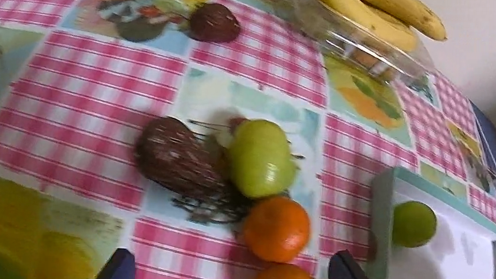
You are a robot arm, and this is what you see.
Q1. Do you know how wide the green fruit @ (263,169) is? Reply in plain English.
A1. Roughly 0.038 m.

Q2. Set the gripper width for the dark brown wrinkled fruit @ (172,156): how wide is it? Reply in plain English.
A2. Best guess: 0.034 m.

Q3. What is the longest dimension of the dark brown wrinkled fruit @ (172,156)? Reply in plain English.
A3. That's around 0.053 m.

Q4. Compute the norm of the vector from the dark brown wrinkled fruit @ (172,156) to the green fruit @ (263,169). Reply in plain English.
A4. 0.051 m or so.

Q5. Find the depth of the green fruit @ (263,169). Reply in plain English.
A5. Estimated at 0.162 m.

